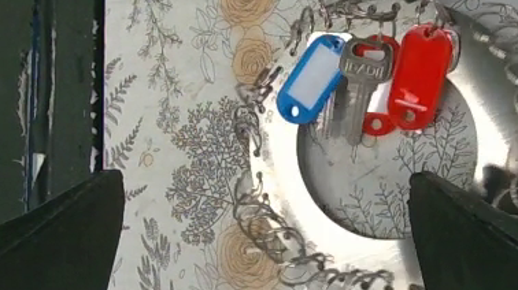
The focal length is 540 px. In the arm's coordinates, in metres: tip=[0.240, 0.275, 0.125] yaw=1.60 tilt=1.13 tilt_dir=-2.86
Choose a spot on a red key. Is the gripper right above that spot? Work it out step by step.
Red key: at (425, 47)
Spot straight below the gripper: (391, 200)
Gap right in the image ~ 0.025 m
Gap up in the image ~ 0.066 m
Image right, in the arm's axes = (cos(yaw), sin(yaw)) = (cos(1.60), sin(1.60)) = (-0.029, 1.000)
Image up, in the arm's axes = (-sin(yaw), cos(yaw)) = (-1.000, -0.029)
Move = gap right * image right + gap up * image up = 0.025 * (-0.029, 1.000) + 0.066 * (-1.000, -0.029) = (-0.067, 0.023) m
Goal = tip + move = (0.240, 0.275) + (-0.067, 0.023) = (0.173, 0.298) m
Distance to move = sqrt((-0.067)**2 + 0.023**2) = 0.071 m
Lined up (within 0.02 m)? 0.071 >= 0.02, so no
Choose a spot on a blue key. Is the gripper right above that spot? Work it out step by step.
Blue key: at (315, 74)
Spot straight below the gripper: (391, 200)
Gap right in the image ~ -0.029 m
Gap up in the image ~ 0.061 m
Image right, in the arm's axes = (cos(yaw), sin(yaw)) = (cos(1.60), sin(1.60)) = (-0.029, 1.000)
Image up, in the arm's axes = (-sin(yaw), cos(yaw)) = (-1.000, -0.029)
Move = gap right * image right + gap up * image up = -0.029 * (-0.029, 1.000) + 0.061 * (-1.000, -0.029) = (-0.060, -0.031) m
Goal = tip + move = (0.240, 0.275) + (-0.060, -0.031) = (0.180, 0.244) m
Distance to move = sqrt((-0.060)**2 + (-0.031)**2) = 0.068 m
Lined up (within 0.02 m)? 0.068 >= 0.02, so no
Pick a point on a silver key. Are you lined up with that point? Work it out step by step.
Silver key: at (367, 70)
Spot straight below the gripper: (391, 200)
Gap right in the image ~ -0.003 m
Gap up in the image ~ 0.060 m
Image right, in the arm's axes = (cos(yaw), sin(yaw)) = (cos(1.60), sin(1.60)) = (-0.029, 1.000)
Image up, in the arm's axes = (-sin(yaw), cos(yaw)) = (-1.000, -0.029)
Move = gap right * image right + gap up * image up = -0.003 * (-0.029, 1.000) + 0.060 * (-1.000, -0.029) = (-0.060, -0.005) m
Goal = tip + move = (0.240, 0.275) + (-0.060, -0.005) = (0.180, 0.270) m
Distance to move = sqrt((-0.060)**2 + (-0.005)**2) = 0.060 m
Lined up (within 0.02 m)? 0.060 >= 0.02, so no
